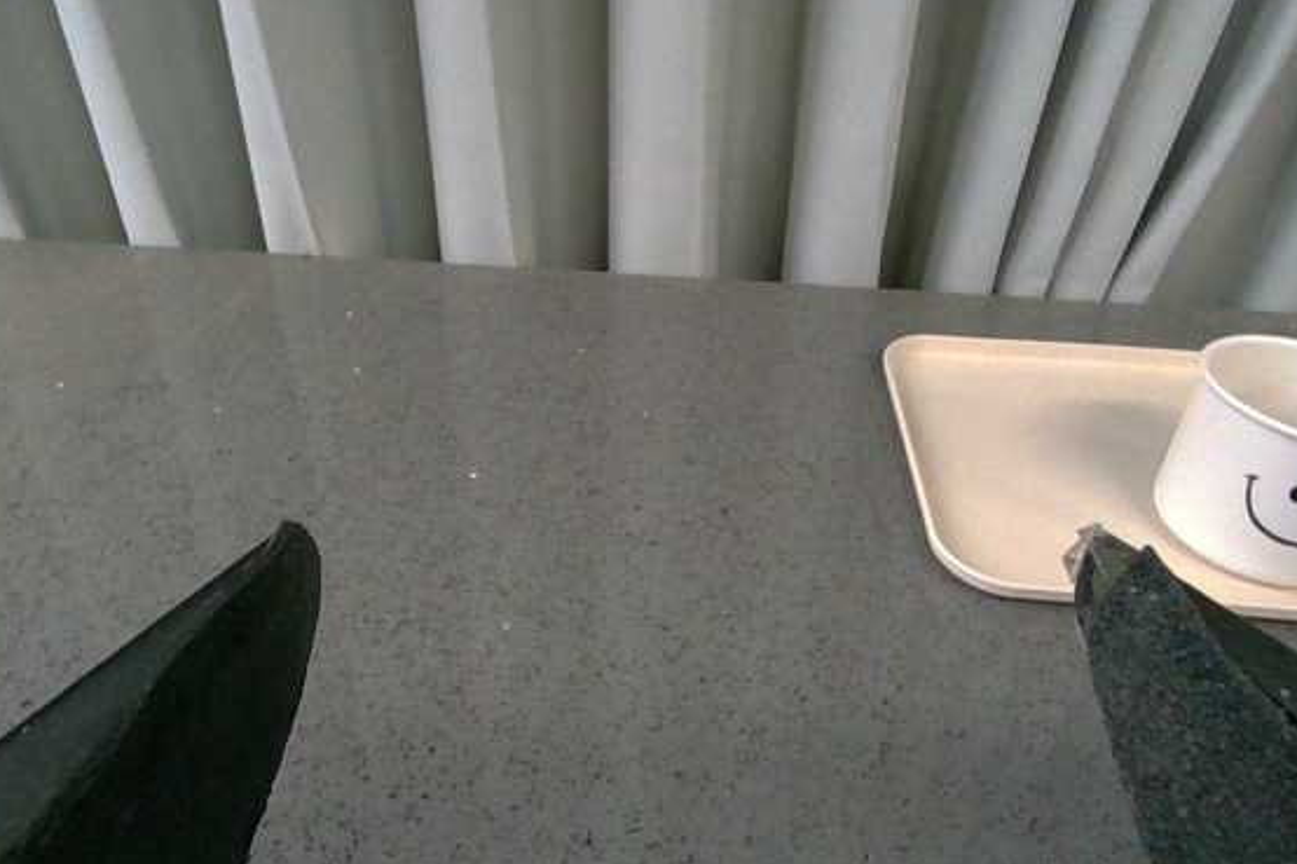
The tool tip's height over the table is 23.2 cm.
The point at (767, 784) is 0.0 cm above the table.
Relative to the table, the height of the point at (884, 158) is 10.0 cm.
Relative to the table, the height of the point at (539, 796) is 0.0 cm.
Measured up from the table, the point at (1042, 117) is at 13.2 cm.
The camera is 30.2 cm above the table.
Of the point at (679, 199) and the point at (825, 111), the point at (679, 199) is lower.
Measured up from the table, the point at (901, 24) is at 19.0 cm.
